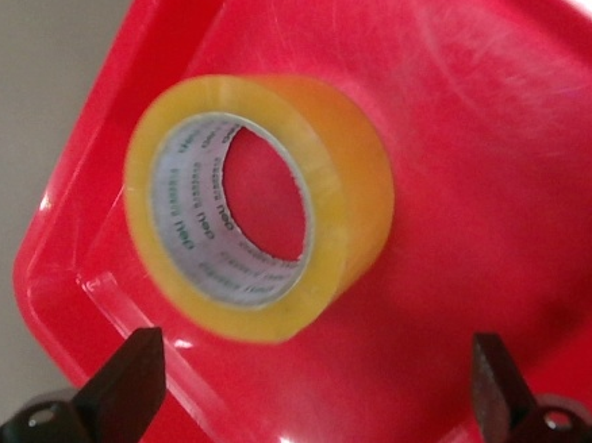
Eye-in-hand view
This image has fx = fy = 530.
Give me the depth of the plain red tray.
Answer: 203 millimeters
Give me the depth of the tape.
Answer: 236 millimeters
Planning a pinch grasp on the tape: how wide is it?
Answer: 124 millimeters
